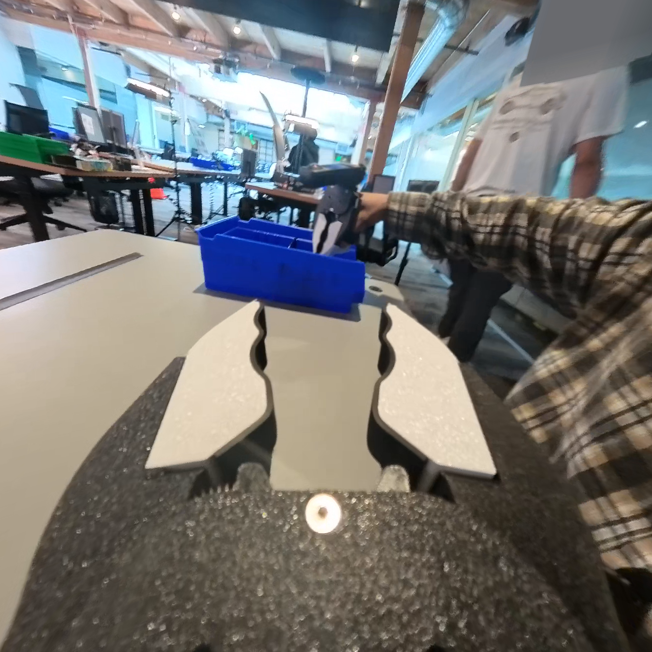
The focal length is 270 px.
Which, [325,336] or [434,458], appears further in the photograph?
[325,336]

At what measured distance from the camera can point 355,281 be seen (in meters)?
0.470

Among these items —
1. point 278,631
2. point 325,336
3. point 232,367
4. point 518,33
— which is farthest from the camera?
point 518,33

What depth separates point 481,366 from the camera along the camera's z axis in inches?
76.79

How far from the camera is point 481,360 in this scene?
79.80 inches

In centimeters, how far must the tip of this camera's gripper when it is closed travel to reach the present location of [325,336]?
27.8

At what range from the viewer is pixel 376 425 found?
0.072 metres

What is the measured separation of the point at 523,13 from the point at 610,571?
4.603m

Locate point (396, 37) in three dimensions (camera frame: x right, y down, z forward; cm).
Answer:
(94.6, -386.8, 367.3)

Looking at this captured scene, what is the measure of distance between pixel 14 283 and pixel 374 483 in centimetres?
54.6

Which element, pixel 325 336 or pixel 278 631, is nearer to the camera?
pixel 278 631

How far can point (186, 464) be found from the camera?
0.198 ft

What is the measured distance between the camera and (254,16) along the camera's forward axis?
10.509 ft

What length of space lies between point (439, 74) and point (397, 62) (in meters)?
2.701

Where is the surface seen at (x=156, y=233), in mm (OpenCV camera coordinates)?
(-2012, -1096, 3251)

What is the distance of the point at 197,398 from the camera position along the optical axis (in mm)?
76

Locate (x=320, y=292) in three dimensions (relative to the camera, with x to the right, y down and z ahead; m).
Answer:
(-0.011, -0.060, 0.487)

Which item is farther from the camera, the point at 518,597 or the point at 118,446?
the point at 118,446

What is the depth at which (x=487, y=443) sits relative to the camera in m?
0.067

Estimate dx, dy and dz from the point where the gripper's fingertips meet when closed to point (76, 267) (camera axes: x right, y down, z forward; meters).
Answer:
(-0.431, -0.091, 0.329)

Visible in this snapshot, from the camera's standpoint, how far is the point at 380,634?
0.123 feet

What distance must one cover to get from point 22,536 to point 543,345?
3.119m

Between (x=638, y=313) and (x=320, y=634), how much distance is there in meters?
0.403

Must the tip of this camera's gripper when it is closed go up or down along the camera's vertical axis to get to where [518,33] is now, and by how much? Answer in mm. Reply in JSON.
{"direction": "up", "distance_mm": 3100}

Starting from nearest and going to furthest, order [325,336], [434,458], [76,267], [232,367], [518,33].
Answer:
[434,458]
[232,367]
[325,336]
[76,267]
[518,33]

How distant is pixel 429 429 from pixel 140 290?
0.502 meters

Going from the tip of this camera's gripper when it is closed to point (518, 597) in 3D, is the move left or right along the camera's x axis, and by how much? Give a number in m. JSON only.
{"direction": "right", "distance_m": 0.029}
